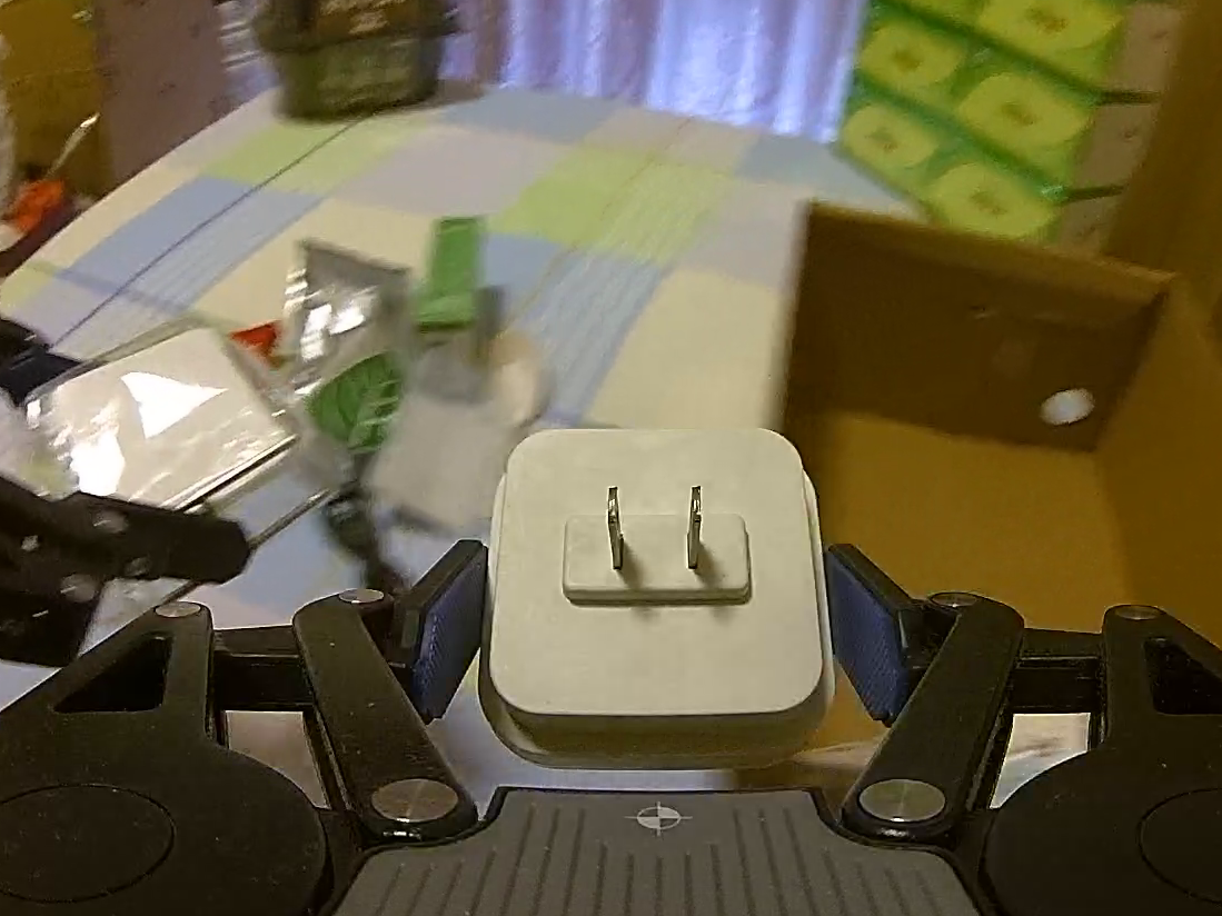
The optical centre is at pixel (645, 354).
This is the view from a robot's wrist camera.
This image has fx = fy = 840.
- how far is the white plug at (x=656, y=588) from the camera along each axis (x right, y down, z forward)? give three numbers in cm.
= (0.0, 3.4, 12.2)
